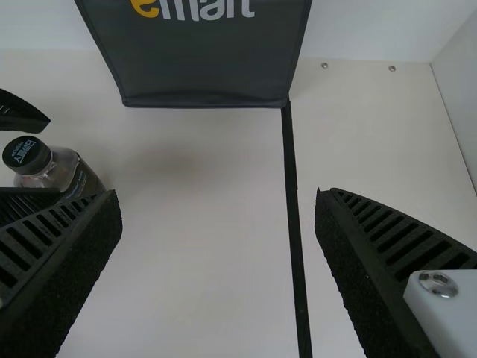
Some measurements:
The dark cap at (x=27, y=156) has a width of 42 millimetres.
Going straight from the bottle at (x=42, y=165) to the dark cap at (x=27, y=156) covers 16 millimetres.
The camera is separated from the dark cap at (x=27, y=156) by 295 millimetres.
